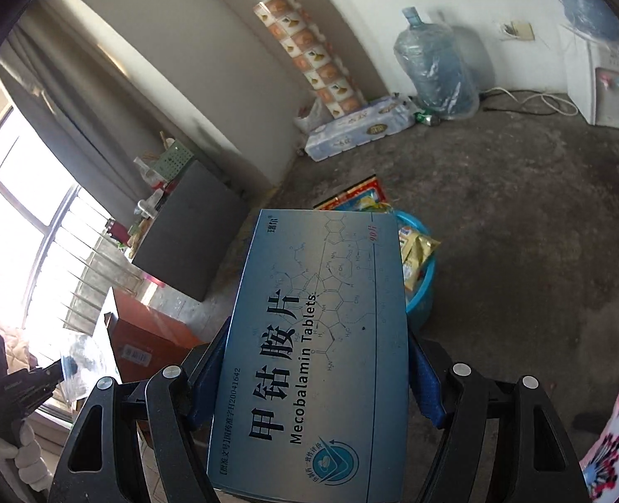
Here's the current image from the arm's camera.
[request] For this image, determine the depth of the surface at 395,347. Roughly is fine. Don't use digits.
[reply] Nine centimetres.
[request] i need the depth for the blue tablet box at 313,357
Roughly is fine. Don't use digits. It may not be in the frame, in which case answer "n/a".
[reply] Nine centimetres.
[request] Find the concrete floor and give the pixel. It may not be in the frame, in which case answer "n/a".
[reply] 520,232
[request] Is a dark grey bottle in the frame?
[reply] No.
